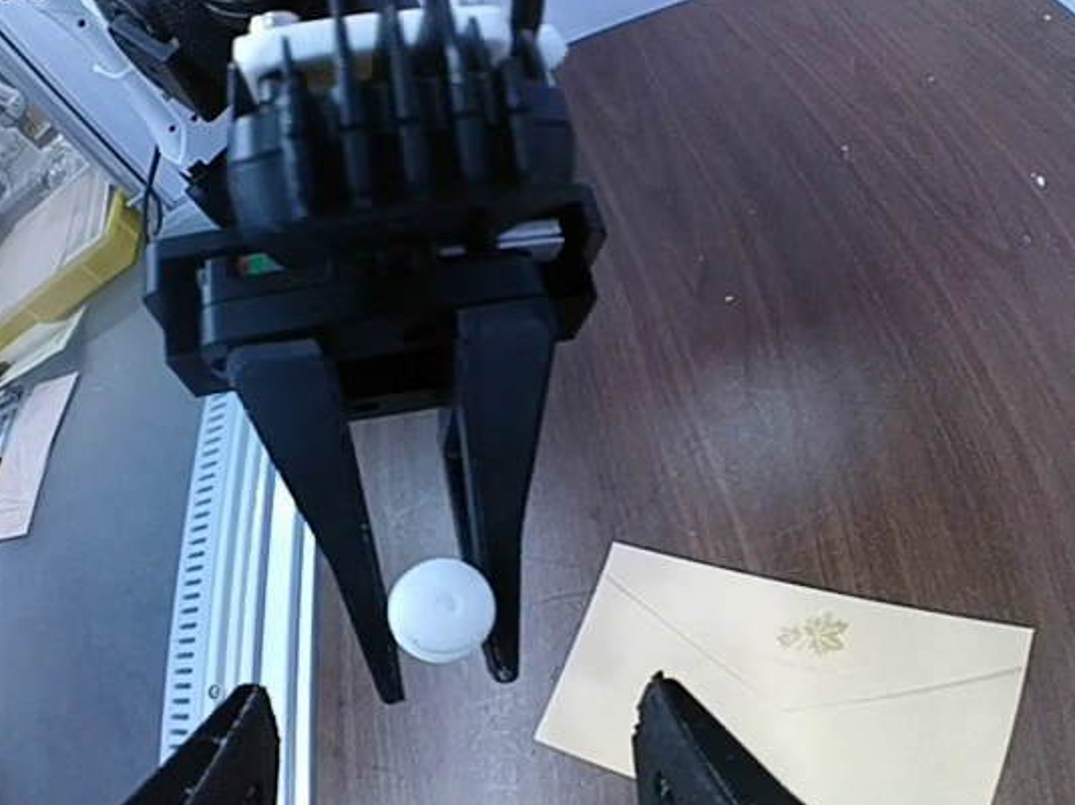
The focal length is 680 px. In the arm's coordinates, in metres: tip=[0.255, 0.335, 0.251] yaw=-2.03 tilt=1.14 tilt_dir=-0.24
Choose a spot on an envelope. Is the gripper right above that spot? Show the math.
Envelope: at (875, 707)
Where the gripper would land: (678, 769)
Error right in the image ≈ 0.094 m
Error up in the image ≈ 0.009 m
Image right, in the arm's axes = (cos(yaw), sin(yaw)) = (cos(-2.03), sin(-2.03)) = (-0.443, -0.896)
Image up, in the arm's axes = (-sin(yaw), cos(yaw)) = (0.896, -0.443)
Move = error right * image right + error up * image up = 0.094 * (-0.443, -0.896) + 0.009 * (0.896, -0.443) = (-0.034, -0.088) m
Goal = tip + move = (0.255, 0.335) + (-0.034, -0.088) = (0.221, 0.247) m
Distance to move = sqrt((-0.034)^2 + (-0.088)^2) = 0.094 m
Lined up (within 0.02 m)? 0.094 >= 0.02, so no
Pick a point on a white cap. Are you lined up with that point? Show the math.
White cap: at (443, 611)
Where the gripper would land: (678, 769)
Error right in the image ≈ -0.004 m
Error up in the image ≈ 0.020 m
Image right, in the arm's axes = (cos(yaw), sin(yaw)) = (cos(-2.03), sin(-2.03)) = (-0.443, -0.896)
Image up, in the arm's axes = (-sin(yaw), cos(yaw)) = (0.896, -0.443)
Move = error right * image right + error up * image up = -0.004 * (-0.443, -0.896) + 0.020 * (0.896, -0.443) = (0.020, -0.005) m
Goal = tip + move = (0.255, 0.335) + (0.020, -0.005) = (0.275, 0.330) m
Distance to move = sqrt(0.020^2 + (-0.005)^2) = 0.021 m
Lined up (within 0.02 m)? 0.021 >= 0.02, so no
